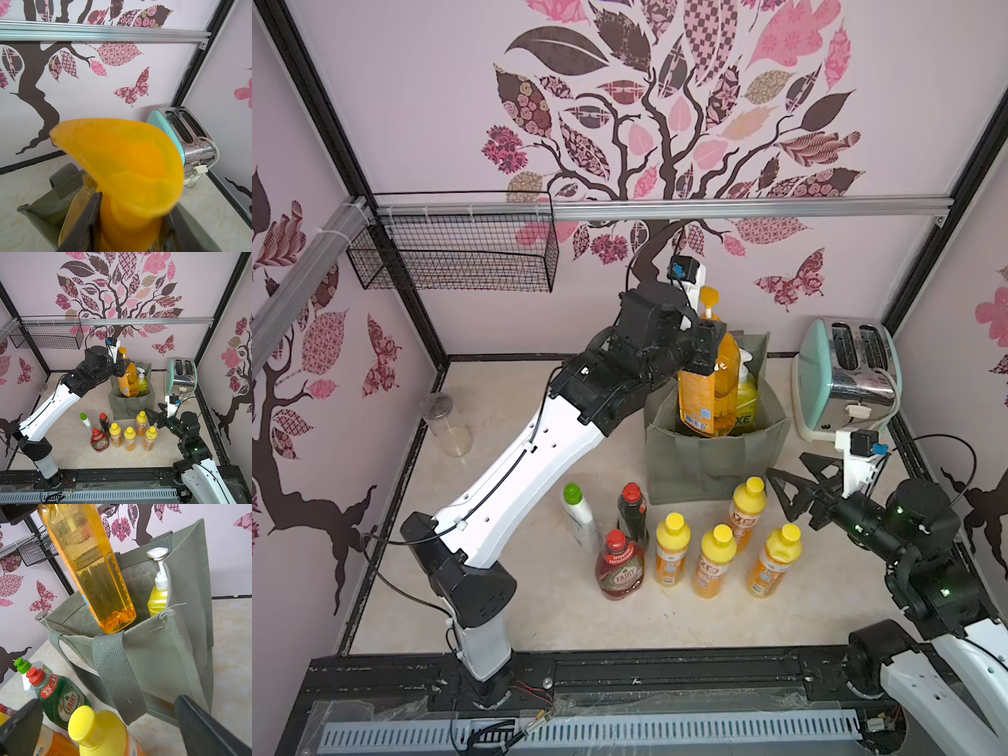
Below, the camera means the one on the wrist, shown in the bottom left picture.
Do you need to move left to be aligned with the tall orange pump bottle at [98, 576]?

Yes.

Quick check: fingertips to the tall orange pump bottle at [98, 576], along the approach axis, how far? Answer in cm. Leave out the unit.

15

